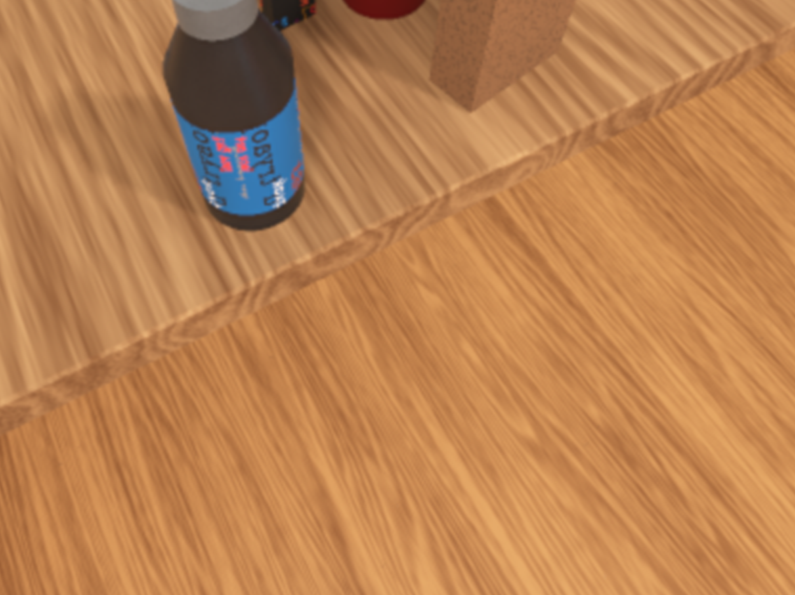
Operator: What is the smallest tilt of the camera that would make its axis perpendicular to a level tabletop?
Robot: 26 degrees
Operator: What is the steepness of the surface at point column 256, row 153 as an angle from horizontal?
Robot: 90 degrees
